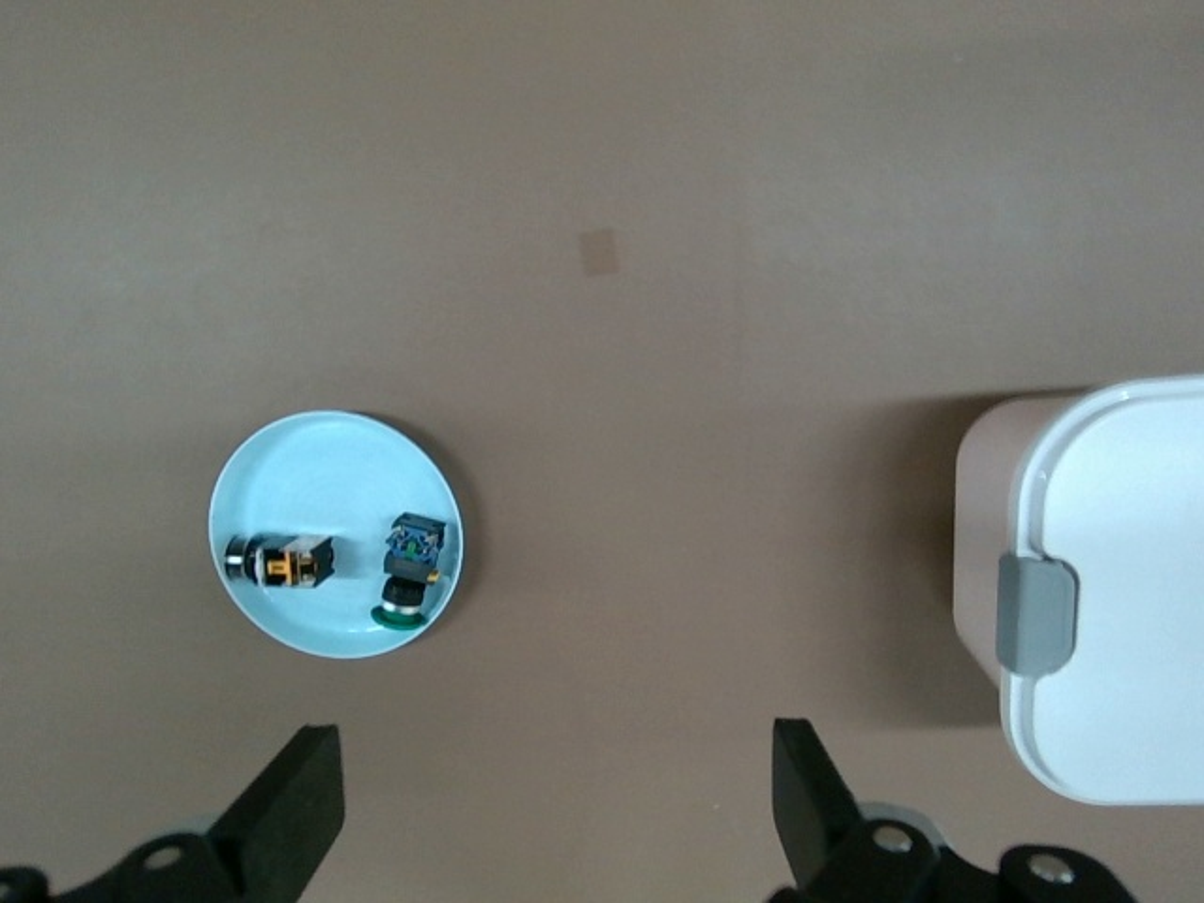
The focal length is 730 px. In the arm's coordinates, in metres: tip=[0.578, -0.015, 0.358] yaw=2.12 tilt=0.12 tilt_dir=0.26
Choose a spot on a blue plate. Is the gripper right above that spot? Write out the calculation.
Blue plate: pixel (335, 475)
Going straight down, the gripper lands at: (610, 444)
Gap right in the picture ≈ -0.202 m
Gap up in the picture ≈ -0.019 m
Picture right, in the arm's axes = (cos(yaw), sin(yaw)) = (cos(2.12), sin(2.12)) = (-0.522, 0.853)
Picture up, in the arm's axes = (-sin(yaw), cos(yaw)) = (-0.853, -0.522)
Move = gap right * picture right + gap up * picture up = -0.202 * (-0.522, 0.853) + (-0.019) * (-0.853, -0.522) = (0.122, -0.162) m
Target = tip + move = (0.578, -0.015) + (0.122, -0.162) = (0.700, -0.177) m
Distance to move = sqrt(0.122^2 + (-0.162)^2) = 0.203 m
Lined up (within 0.02 m)? 0.203 >= 0.02, so no
